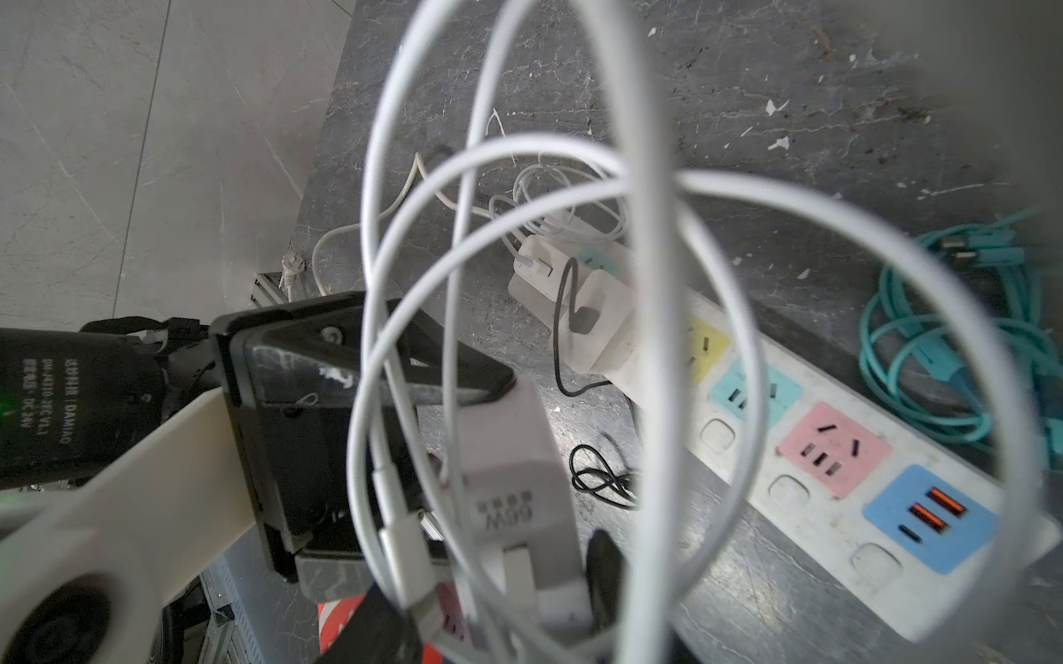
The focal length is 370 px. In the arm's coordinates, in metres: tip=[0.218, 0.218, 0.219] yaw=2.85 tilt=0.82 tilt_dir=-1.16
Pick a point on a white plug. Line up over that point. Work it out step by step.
White plug: pixel (512, 460)
Going straight down, the gripper lands at: (672, 437)
Offset right in the picture ≈ 0.006 m (measured in the arm's xy plane; from this camera angle, the point appears left of the landing spot)
Offset up in the picture ≈ 0.021 m (measured in the arm's xy plane; from this camera angle, the point appears below the landing spot)
Picture right, in the arm's axes = (cos(yaw), sin(yaw)) = (cos(2.85), sin(2.85)) = (-0.958, 0.287)
Picture up, in the arm's axes = (-sin(yaw), cos(yaw)) = (-0.287, -0.958)
Move = offset right × picture right + offset up × picture up = 0.006 × (-0.958, 0.287) + 0.021 × (-0.287, -0.958) = (-0.012, -0.018) m
Goal = tip + move = (0.218, 0.218) + (-0.012, -0.018) = (0.206, 0.200) m
Length of the move = √((-0.012)² + (-0.018)²) = 0.022 m
Lined up before the move (within 0.02 m)? 0.022 ≥ 0.02, so no
